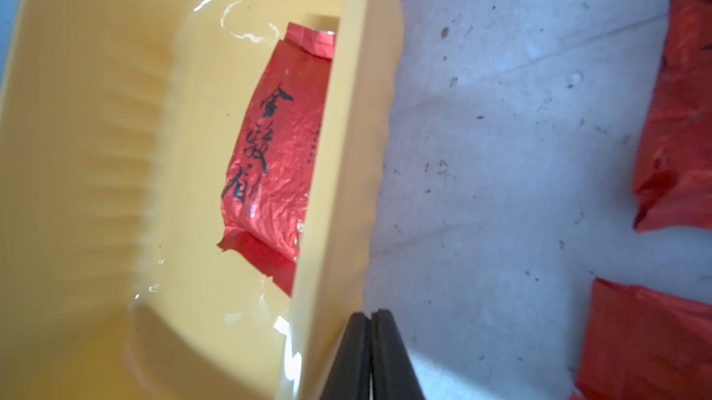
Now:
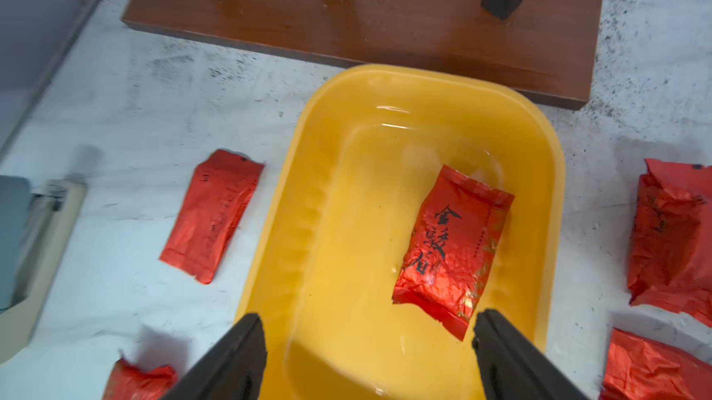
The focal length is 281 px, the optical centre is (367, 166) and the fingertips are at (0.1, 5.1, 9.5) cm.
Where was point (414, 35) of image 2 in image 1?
out of view
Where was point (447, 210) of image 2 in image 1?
[277, 92]
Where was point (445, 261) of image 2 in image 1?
[267, 176]
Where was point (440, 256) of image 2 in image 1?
[261, 169]
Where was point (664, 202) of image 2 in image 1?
out of view
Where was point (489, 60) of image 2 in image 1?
out of view
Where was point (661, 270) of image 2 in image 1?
out of view
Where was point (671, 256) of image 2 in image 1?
out of view
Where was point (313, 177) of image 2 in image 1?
[119, 87]
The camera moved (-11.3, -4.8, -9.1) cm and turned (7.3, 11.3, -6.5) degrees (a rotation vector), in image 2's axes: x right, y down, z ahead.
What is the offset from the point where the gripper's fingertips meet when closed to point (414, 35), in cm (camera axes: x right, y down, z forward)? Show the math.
Match in image 1: out of view, so can't triangulate
Depth by eye ≈ 24.8 cm
Right of the camera ≈ 4.2 cm
Down from the camera ≈ -10.8 cm
From the fingertips = (right, down, depth) − fingertips = (4.2, -10.8, 24.8) − (0.1, 5.1, 9.5) = (4.1, -15.9, 15.3) cm
If I closed now, would that point be between the fingertips? no
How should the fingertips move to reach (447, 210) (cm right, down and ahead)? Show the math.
Match in image 1: (277, 92)
Lens distortion: small
Corrected for the turn = (277, 92) rotated by (-7.3, -11.3, 6.5) degrees = (222, 111)
Disparity in x = 222 − 447 = -225 px
Pixels from centre = 222 − 367 = -145 px
Depth = (focal length × move right − pixels from centre × move ahead) / disparity = (281 × (-11.3) − (-145) × (-9.1)) / (-225) = (-3175.3 − 1319.5) / (-225) = -4494.8 / (-225) = 20.0 cm
Right of the camera ≈ 5.7 cm
Down from the camera ≈ 2.9 cm
From the fingertips = (right, down, depth) − fingertips = (5.7, 2.9, 20.0) − (0.1, 5.1, 9.5) = (5.6, -2.2, 10.5) cm
If I closed now, would that point be between the fingertips? no
